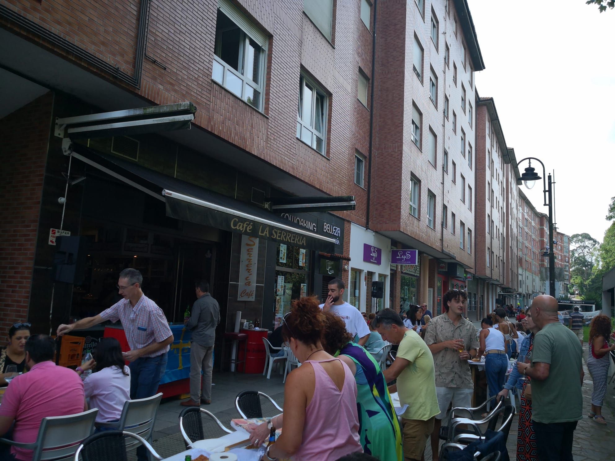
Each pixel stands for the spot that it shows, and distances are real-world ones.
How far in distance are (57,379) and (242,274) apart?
786cm

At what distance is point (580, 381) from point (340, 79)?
12.4 metres

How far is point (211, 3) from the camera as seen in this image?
884 cm

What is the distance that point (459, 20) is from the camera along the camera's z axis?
32.0 metres

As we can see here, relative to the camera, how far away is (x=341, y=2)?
14.9 meters

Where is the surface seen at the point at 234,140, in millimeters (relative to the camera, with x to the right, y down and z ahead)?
(-1425, -1751, 9141)

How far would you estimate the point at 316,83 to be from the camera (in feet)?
44.1

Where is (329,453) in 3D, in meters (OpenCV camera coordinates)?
(0.12, 1.17, 2.46)

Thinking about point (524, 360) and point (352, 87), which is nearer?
point (524, 360)

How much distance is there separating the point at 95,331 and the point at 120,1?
509 centimetres

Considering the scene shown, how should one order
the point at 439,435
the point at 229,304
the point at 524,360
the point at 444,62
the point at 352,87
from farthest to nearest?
the point at 444,62, the point at 352,87, the point at 229,304, the point at 524,360, the point at 439,435

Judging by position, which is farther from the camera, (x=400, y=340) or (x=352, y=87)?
(x=352, y=87)

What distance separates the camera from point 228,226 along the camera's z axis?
25.1 feet

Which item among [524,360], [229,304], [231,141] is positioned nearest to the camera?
[524,360]

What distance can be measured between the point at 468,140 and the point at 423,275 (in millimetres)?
14554

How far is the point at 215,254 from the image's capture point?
436 inches

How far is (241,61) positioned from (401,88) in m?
10.0

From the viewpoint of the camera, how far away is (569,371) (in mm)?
4234

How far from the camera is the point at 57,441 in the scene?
3.42 metres

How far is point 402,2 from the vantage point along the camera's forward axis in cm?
1920

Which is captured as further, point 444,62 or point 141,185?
point 444,62

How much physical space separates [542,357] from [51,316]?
20.3 ft

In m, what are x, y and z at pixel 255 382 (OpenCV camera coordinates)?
(-1.09, 3.23, 9.91)
